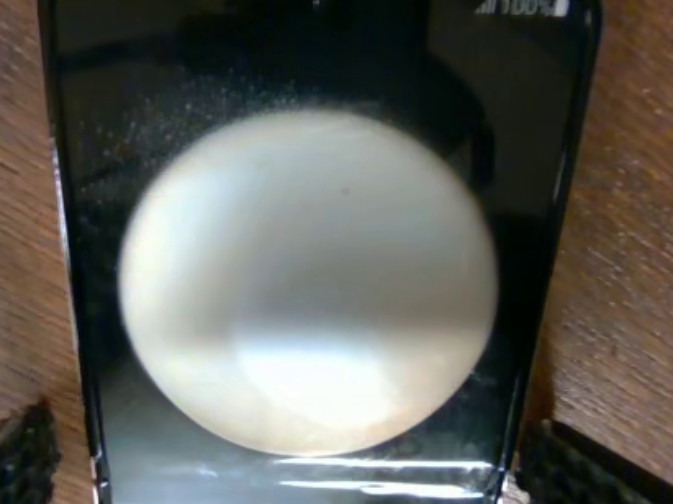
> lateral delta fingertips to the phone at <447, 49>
2cm right
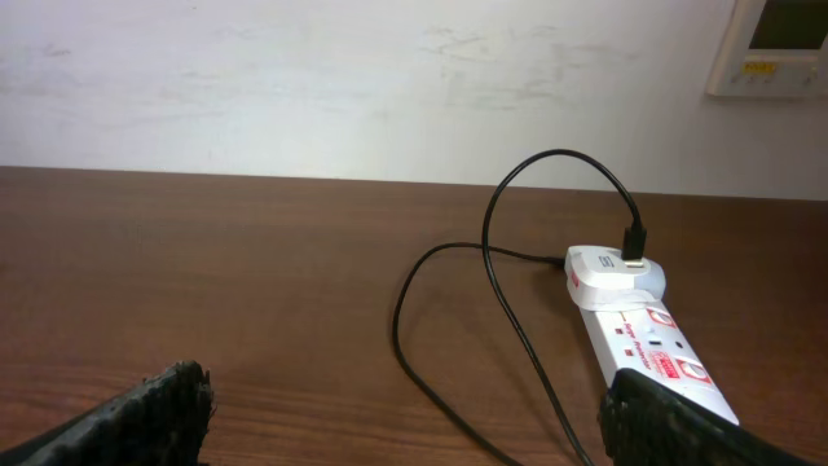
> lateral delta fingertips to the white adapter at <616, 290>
16cm right
